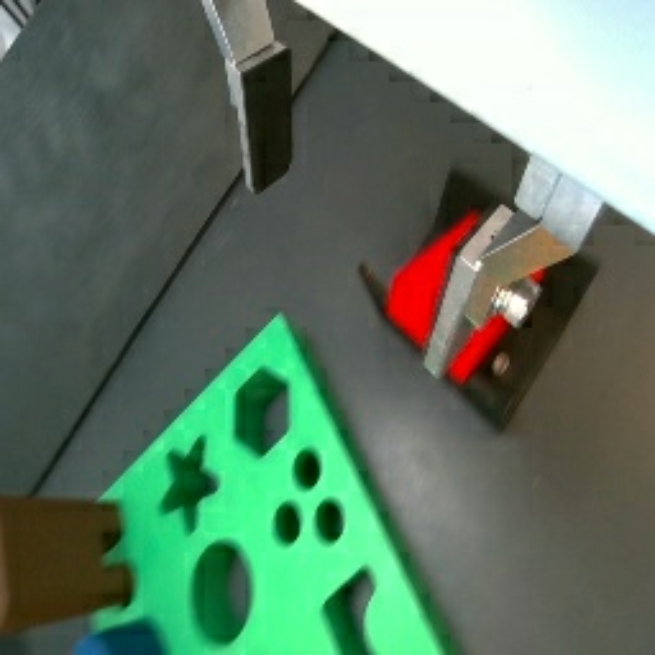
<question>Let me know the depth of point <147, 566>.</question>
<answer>Close to 12.4 inches.</answer>
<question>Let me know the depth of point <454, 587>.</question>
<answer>Close to 11.1 inches.</answer>
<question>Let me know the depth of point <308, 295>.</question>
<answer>Close to 15.0 inches.</answer>
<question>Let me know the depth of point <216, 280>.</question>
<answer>Close to 16.7 inches.</answer>
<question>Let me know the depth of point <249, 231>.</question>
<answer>Close to 16.7 inches.</answer>
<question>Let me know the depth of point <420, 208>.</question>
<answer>Close to 14.3 inches.</answer>
